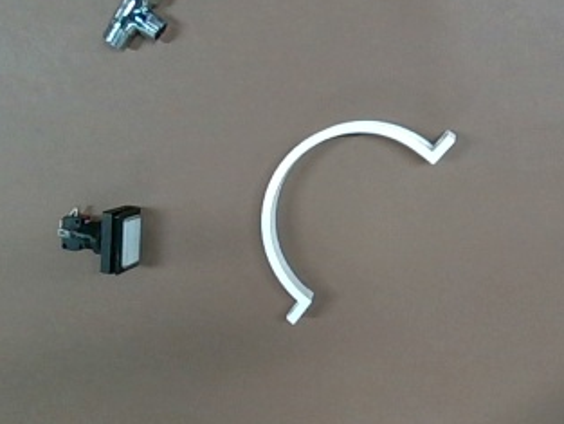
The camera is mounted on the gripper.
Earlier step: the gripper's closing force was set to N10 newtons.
Query: Compute the depth of the point at [346, 291] in camera coordinates. Measure in meters. Format: JSON
Result: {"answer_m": 0.579}
Query: Quick one: depth of the white curved strip seen at [272, 208], in meters? Format: JSON
Result: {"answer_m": 0.563}
Query: Range to the point at [336, 159], in meters? Format: JSON
Result: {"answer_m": 0.560}
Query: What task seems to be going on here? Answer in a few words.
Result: Possibly picking up or sorting small parts
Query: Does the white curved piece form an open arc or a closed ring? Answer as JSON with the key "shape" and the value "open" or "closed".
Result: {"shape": "open"}
Query: Please tell me the depth of the point at [141, 237] as seen from the camera. Measure in meters. Format: JSON
Result: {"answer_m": 0.597}
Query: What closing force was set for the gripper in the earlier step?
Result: The gripper's closing force was set to N10 newtons.
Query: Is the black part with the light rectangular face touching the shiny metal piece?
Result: No, there is a clear gap between them.
